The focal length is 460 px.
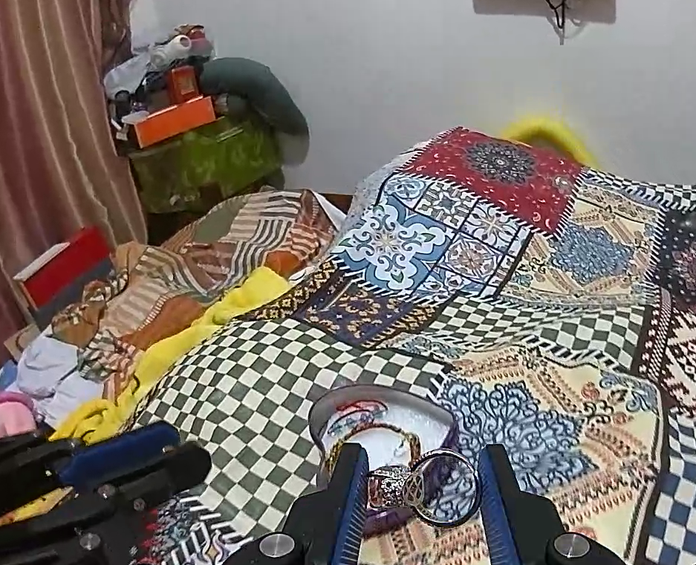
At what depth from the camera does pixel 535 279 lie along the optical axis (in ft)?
1.720

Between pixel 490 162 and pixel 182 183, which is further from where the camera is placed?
pixel 182 183

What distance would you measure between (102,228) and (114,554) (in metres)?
1.887

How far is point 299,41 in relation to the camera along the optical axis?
1548 millimetres

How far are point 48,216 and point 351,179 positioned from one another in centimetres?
123.7

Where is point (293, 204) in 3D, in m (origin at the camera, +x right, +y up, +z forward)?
(-0.135, 0.191, 1.113)

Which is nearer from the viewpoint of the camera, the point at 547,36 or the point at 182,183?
the point at 547,36

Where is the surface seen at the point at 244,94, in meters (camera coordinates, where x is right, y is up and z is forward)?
(-0.390, 0.683, 1.545)

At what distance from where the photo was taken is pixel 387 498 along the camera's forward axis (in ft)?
0.820

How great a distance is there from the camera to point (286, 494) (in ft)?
0.955

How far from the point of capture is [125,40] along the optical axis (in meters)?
1.745

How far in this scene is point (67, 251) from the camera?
3.598ft

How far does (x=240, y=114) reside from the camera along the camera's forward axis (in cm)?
159.3

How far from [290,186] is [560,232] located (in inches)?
59.54

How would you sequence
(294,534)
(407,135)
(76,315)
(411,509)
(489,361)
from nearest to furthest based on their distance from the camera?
(294,534) → (411,509) → (489,361) → (76,315) → (407,135)

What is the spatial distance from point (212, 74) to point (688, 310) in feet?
5.099

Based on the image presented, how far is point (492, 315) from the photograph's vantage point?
45.9 cm
